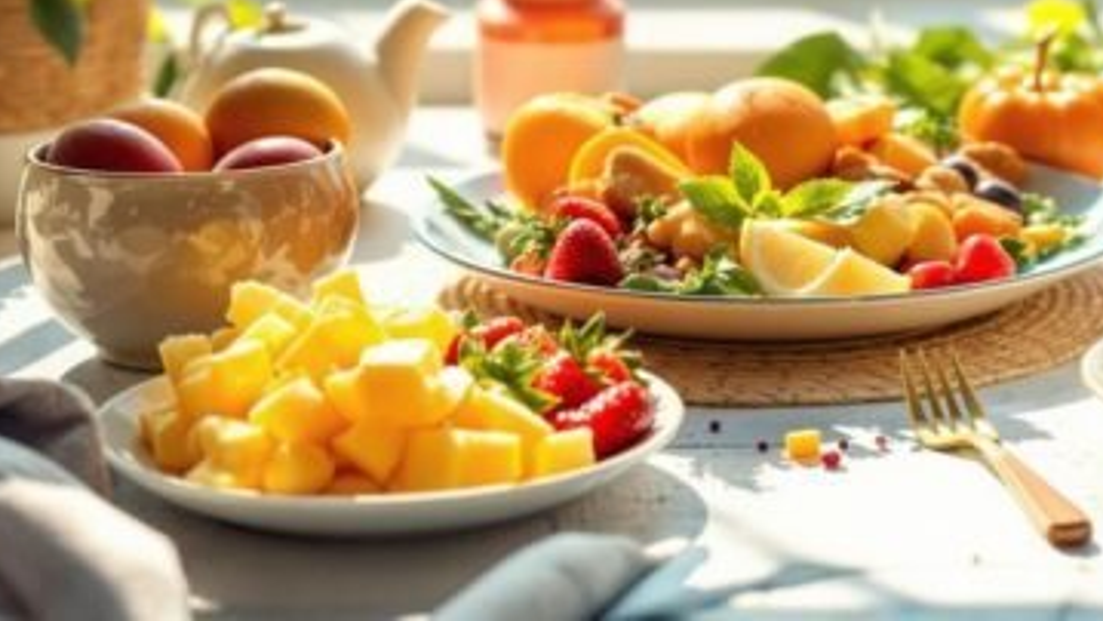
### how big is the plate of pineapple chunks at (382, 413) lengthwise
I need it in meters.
0.17

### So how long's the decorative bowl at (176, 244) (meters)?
0.11

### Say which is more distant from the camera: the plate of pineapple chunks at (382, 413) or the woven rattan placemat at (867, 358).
woven rattan placemat

